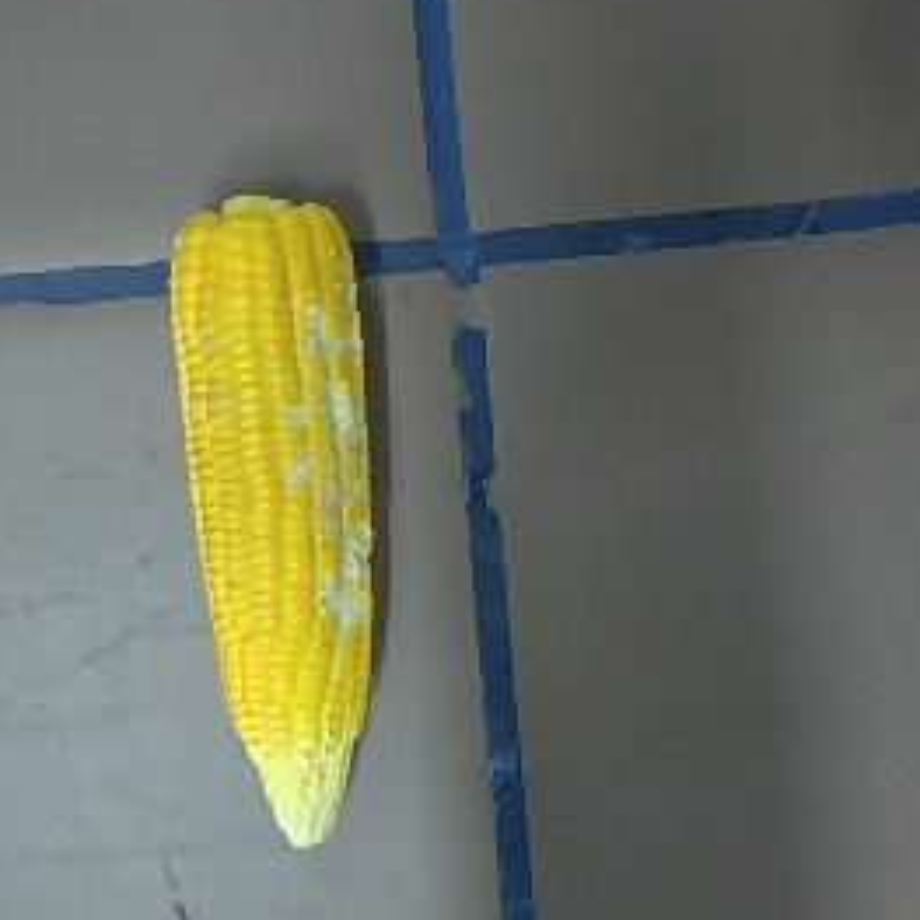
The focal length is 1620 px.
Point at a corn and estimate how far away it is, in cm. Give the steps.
Pixel: (264, 267)
Edge pixels: (252, 196), (321, 836)
Span in pixels = √((321 - 252)² + (836 - 196)²) = 644 px
True span ≈ 18.7 cm
Depth = focal length · true span / span in pixels = 1620 · 18.7 / 644 = 47.0 cm
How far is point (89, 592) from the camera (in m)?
0.490
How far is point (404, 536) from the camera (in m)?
0.492
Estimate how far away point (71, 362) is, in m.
0.481
